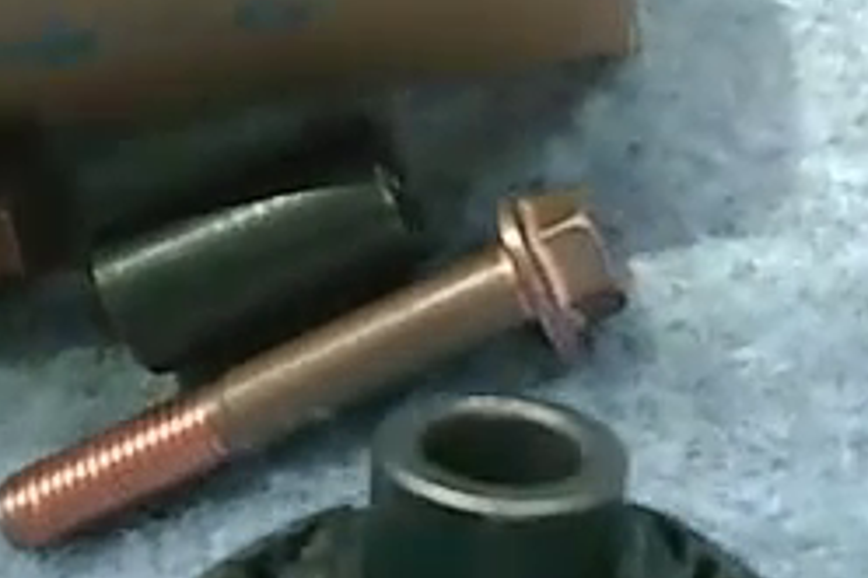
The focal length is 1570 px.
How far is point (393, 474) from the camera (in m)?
0.11
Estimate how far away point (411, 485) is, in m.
0.11
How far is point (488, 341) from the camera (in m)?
0.18
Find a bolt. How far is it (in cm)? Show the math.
Position in the image: (551, 278)
Edges: (64, 542), (603, 244)
Size in the image = √((603 − 64)² + (542 − 244)²) = 616 px
Real size ≈ 7.2 cm
Distance = focal length × real size ÷ size in the image = 1570 × 7.2 ÷ 616 = 18.4 cm
